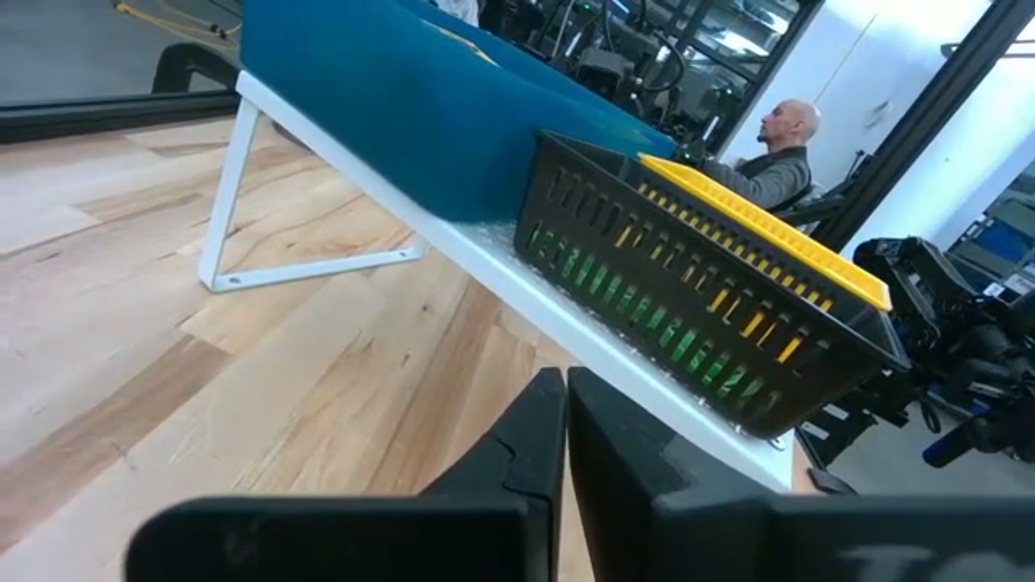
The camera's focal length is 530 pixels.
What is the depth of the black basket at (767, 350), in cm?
19.1
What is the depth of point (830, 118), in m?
4.379
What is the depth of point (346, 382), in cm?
32.2
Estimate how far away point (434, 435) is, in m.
0.319
